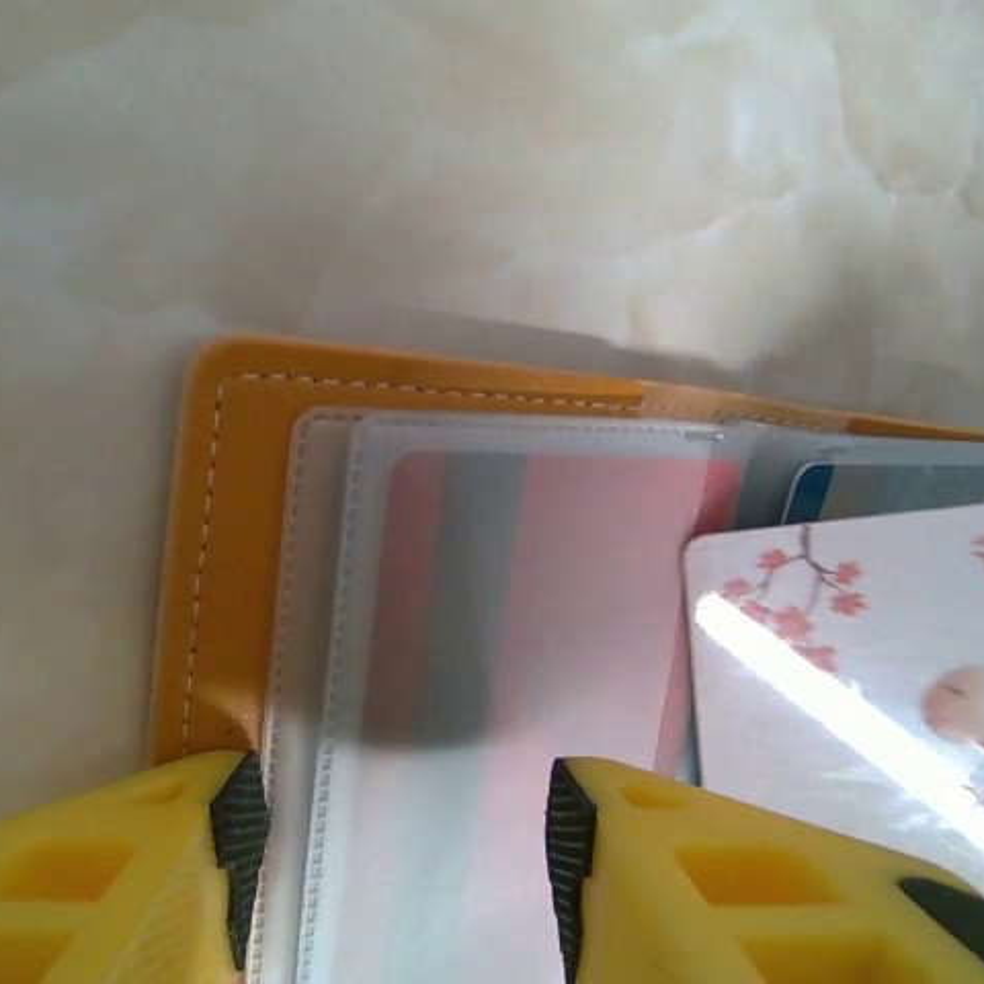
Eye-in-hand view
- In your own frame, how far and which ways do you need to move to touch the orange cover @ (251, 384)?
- left: 1.5 centimetres, up: 4.7 centimetres, forward: 0.7 centimetres
